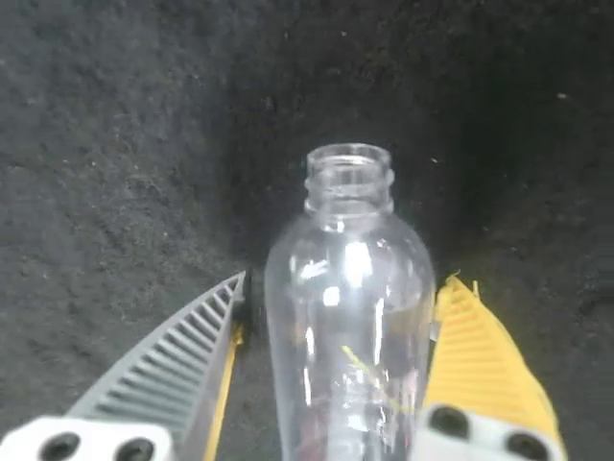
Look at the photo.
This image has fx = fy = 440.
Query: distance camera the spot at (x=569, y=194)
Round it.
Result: about 0.12 meters
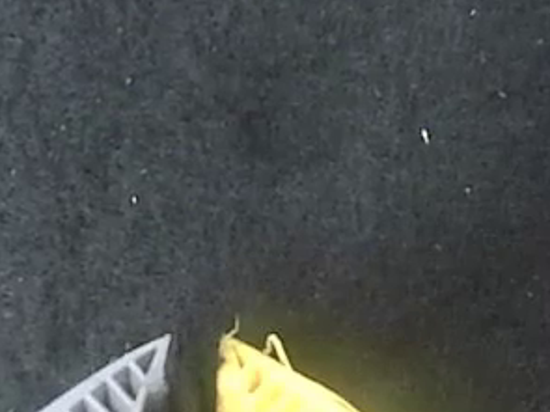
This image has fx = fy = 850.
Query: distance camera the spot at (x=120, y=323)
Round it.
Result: about 0.15 meters
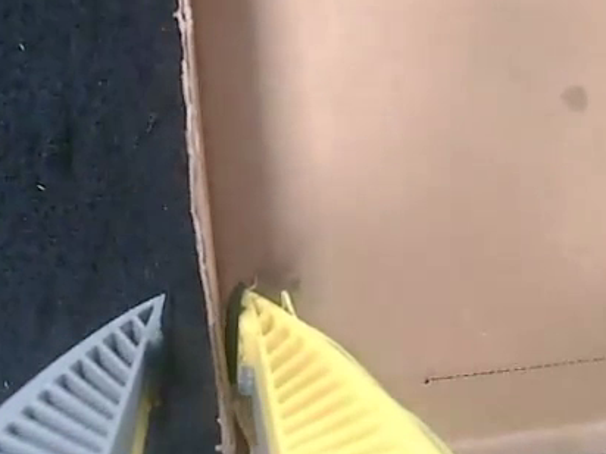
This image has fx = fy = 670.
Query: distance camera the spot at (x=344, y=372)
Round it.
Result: about 0.11 meters
